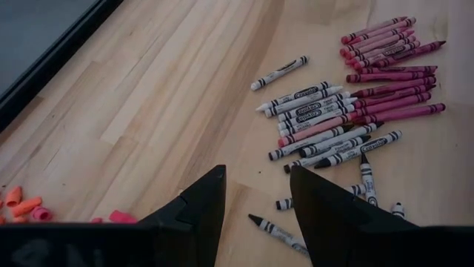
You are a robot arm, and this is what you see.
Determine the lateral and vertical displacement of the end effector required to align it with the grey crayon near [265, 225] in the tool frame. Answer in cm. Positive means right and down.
1.3, 8.8

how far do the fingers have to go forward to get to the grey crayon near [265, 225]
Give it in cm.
7.1

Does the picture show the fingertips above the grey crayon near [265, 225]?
yes

